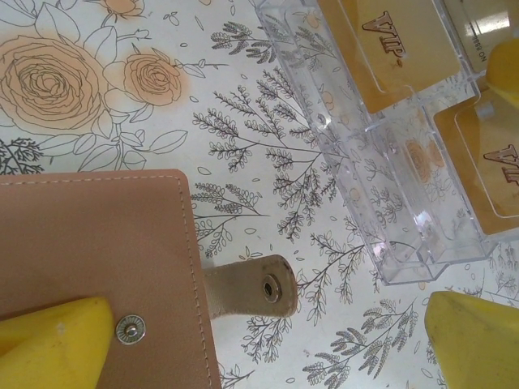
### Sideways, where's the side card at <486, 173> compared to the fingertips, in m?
Maybe 0.136 metres right.

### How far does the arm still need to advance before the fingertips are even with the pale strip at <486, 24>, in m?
Looks like 0.139 metres.

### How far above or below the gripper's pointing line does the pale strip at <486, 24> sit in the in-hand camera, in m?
0.082 metres up in the tool frame.

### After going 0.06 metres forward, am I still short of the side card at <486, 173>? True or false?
True.

